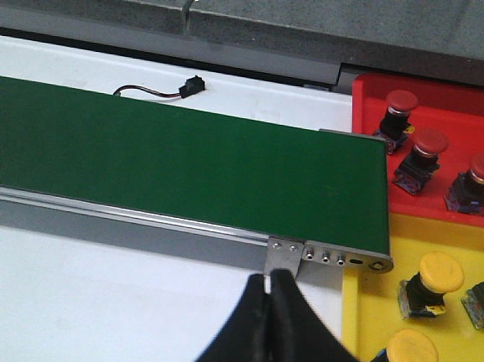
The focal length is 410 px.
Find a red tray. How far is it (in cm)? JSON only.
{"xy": [481, 121], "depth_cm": 60.3}
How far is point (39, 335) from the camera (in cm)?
37.1
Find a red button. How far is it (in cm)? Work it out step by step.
Position in the image: (403, 100)
Edges: (387, 100), (417, 100)
Size in pixels = 417 - 387 = 30 px
Physical size ≈ 3.5 cm
Distance from the camera = focal length · physical size / size in pixels = 410 · 3.5 / 30 = 47.8 cm
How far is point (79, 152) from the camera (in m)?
0.417
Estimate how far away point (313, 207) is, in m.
0.397
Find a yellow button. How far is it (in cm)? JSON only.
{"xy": [413, 354], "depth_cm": 30.7}
